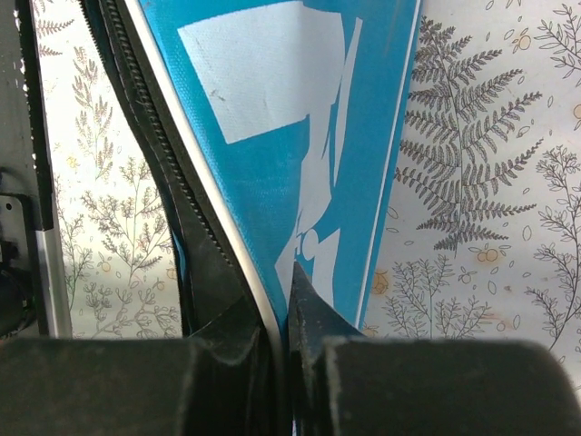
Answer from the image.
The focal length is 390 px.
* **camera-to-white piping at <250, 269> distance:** 0.095 meters.
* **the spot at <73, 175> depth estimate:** 0.334 meters.
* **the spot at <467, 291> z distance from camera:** 0.288 meters.
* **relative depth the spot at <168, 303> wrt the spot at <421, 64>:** 0.081 meters.
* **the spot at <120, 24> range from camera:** 0.079 meters.
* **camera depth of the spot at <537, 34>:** 0.245 meters.
